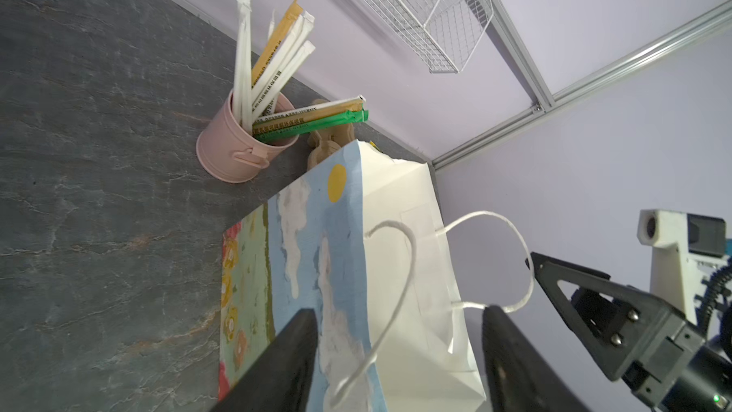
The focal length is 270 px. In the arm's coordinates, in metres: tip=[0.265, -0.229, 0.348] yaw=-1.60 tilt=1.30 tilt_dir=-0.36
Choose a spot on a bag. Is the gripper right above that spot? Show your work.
Bag: pixel (306, 254)
Spot straight below the gripper: (126, 382)
Error right in the image ≈ 0.043 m
Error up in the image ≈ 0.075 m
Image right, in the arm's axes = (cos(yaw), sin(yaw)) = (cos(-1.60), sin(-1.60)) = (-0.029, -1.000)
Image up, in the arm's axes = (-sin(yaw), cos(yaw)) = (1.000, -0.029)
Move = error right × image right + error up × image up = 0.043 × (-0.029, -1.000) + 0.075 × (1.000, -0.029) = (0.074, -0.045) m
Goal = tip + move = (0.265, -0.229) + (0.074, -0.045) = (0.339, -0.274) m
Distance to move = √(0.074² + (-0.045)²) = 0.087 m
Lined up (within 0.02 m)? 0.087 ≥ 0.02, so no
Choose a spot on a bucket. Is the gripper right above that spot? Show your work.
Bucket: pixel (233, 156)
Spot straight below the gripper: (126, 382)
Error right in the image ≈ -0.012 m (measured parallel to the ground, though from here the point appears right of the landing spot)
Error up in the image ≈ 0.215 m
Image right, in the arm's axes = (cos(yaw), sin(yaw)) = (cos(-1.60), sin(-1.60)) = (-0.029, -1.000)
Image up, in the arm's axes = (-sin(yaw), cos(yaw)) = (1.000, -0.029)
Move = error right × image right + error up × image up = -0.012 × (-0.029, -1.000) + 0.215 × (1.000, -0.029) = (0.215, 0.006) m
Goal = tip + move = (0.265, -0.229) + (0.215, 0.006) = (0.480, -0.223) m
Distance to move = √(0.215² + 0.006²) = 0.215 m
Lined up (within 0.02 m)? 0.215 ≥ 0.02, so no
